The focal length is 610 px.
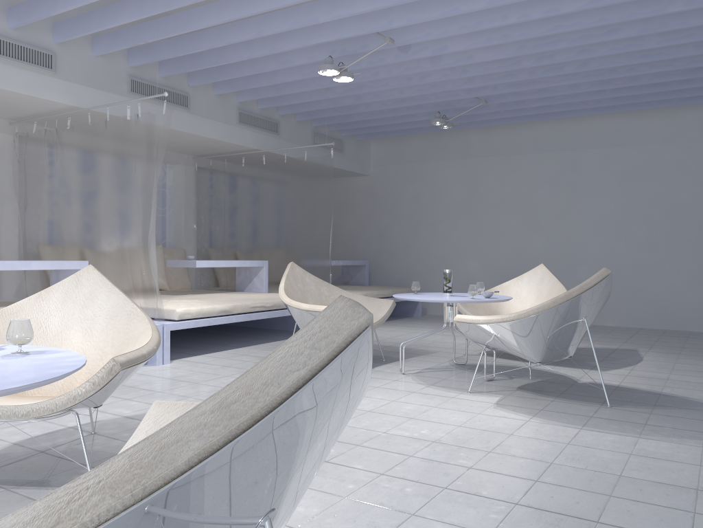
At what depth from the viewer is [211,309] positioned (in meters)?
4.86

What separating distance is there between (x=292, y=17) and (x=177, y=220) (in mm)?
3583

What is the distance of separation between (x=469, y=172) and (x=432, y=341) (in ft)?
10.5

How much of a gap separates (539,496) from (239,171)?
18.3ft

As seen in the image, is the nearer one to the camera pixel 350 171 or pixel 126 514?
pixel 126 514

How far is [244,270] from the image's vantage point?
267 inches

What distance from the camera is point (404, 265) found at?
28.7ft

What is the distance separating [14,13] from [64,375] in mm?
4097

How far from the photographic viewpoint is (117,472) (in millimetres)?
569

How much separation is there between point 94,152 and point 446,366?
128 inches

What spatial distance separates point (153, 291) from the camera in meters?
4.54

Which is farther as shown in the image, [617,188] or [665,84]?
[617,188]

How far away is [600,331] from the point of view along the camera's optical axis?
6.71 m

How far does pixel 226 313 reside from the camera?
5.02 meters

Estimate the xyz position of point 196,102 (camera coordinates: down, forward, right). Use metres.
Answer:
(-1.61, 6.05, -1.55)

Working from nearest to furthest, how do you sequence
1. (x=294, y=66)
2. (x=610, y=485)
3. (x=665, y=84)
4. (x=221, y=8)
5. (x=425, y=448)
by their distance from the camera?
1. (x=610, y=485)
2. (x=425, y=448)
3. (x=221, y=8)
4. (x=294, y=66)
5. (x=665, y=84)

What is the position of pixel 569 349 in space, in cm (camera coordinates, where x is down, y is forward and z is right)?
(50, 354, 127)

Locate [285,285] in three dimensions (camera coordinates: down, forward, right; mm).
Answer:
(161, 4530, -488)

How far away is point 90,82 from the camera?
5.05m

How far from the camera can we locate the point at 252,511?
2.39 ft

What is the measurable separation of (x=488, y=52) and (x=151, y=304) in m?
3.39

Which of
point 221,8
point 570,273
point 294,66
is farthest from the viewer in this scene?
point 570,273

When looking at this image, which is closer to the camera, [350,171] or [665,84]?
[665,84]
